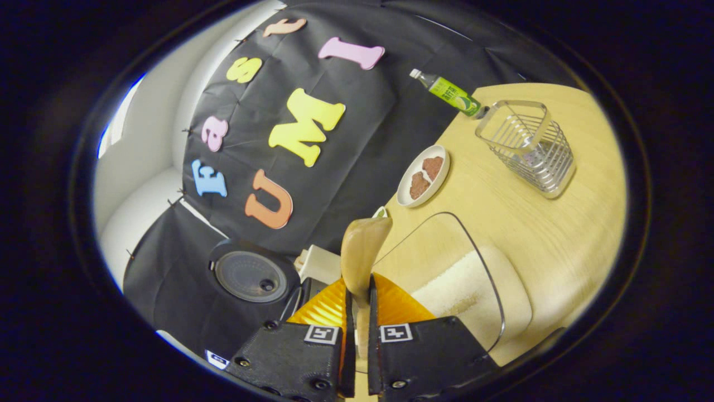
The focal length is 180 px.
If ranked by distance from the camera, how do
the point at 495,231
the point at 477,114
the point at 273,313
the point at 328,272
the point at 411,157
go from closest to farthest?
the point at 495,231 → the point at 477,114 → the point at 328,272 → the point at 411,157 → the point at 273,313

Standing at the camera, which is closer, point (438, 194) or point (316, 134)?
point (438, 194)

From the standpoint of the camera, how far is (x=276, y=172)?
81.3 cm

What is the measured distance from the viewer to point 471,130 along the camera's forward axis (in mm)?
394

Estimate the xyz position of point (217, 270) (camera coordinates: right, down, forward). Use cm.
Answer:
(-38.5, 20.5, 34.7)

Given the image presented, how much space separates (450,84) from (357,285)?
49.4cm

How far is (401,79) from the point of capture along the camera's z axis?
0.528 metres

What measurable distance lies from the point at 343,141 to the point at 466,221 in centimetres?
60.4

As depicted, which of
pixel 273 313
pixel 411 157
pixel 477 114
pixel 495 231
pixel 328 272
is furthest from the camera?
pixel 273 313

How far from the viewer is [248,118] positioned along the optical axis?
702mm

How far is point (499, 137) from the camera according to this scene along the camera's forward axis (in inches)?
10.83

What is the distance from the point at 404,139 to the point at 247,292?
83.7 cm

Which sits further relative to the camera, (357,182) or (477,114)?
(357,182)

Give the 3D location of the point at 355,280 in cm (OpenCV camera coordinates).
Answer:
(-0.1, 5.6, 10.7)

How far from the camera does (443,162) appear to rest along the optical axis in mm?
414

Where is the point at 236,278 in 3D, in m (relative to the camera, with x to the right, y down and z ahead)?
(-0.350, 0.242, 0.386)

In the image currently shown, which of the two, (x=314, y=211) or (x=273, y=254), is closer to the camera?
(x=273, y=254)

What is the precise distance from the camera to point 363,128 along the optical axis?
670 millimetres

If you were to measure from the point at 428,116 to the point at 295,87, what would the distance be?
0.601m

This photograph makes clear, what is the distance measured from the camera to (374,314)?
79 mm

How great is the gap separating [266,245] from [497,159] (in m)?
1.176

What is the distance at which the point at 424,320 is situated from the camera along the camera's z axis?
7.1cm

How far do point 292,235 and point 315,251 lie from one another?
30.8cm
